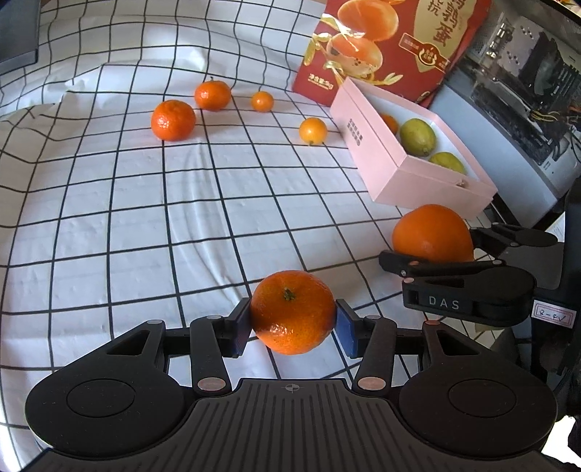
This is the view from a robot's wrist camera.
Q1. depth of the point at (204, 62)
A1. 28.5 cm

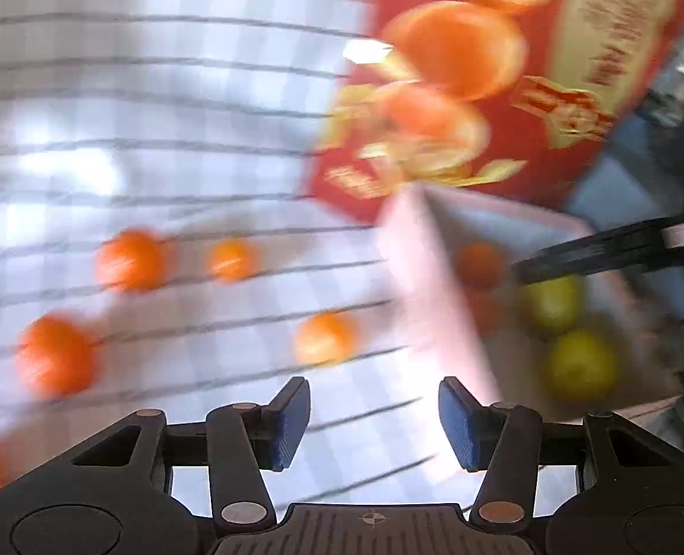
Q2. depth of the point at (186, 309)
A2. 26.4 cm

